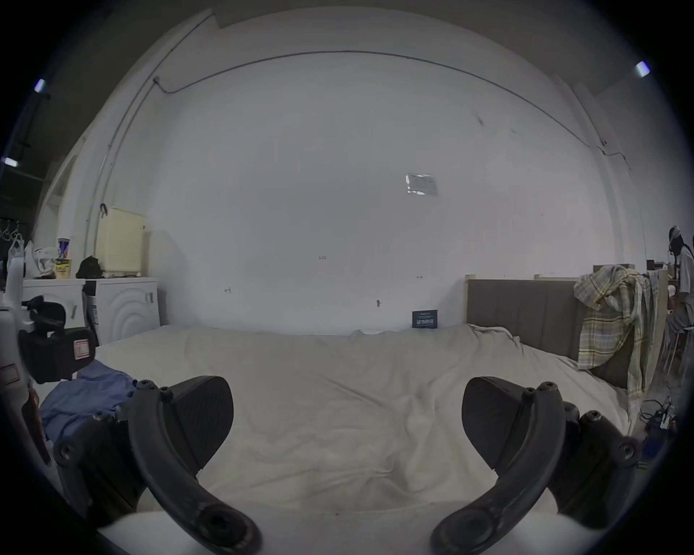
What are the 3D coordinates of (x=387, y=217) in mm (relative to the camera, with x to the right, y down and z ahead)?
(258, -383, 1257)

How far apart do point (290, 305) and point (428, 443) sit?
3.535ft

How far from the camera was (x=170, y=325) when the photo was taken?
1.019 meters

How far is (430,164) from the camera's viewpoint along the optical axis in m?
1.264

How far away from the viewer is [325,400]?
48.4 cm

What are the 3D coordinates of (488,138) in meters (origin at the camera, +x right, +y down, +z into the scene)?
(1.269, -1.248, 1.268)

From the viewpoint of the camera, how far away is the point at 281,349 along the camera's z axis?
0.859 meters

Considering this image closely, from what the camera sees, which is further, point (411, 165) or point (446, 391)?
point (411, 165)

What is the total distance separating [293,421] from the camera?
1.273ft

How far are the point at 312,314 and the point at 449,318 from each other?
2.958 feet

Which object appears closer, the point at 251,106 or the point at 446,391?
the point at 446,391

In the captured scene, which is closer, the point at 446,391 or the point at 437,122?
the point at 446,391

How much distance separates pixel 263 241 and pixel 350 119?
3.658 ft

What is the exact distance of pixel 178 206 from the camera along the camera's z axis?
1221mm

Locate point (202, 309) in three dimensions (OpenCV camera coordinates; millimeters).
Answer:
(-1024, 223, 1223)

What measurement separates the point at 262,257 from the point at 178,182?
1.104 meters

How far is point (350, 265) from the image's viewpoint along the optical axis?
1249 mm

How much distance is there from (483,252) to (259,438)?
1592 millimetres

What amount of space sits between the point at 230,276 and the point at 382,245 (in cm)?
101.6

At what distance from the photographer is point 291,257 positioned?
4.070 ft

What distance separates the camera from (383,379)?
1.941ft
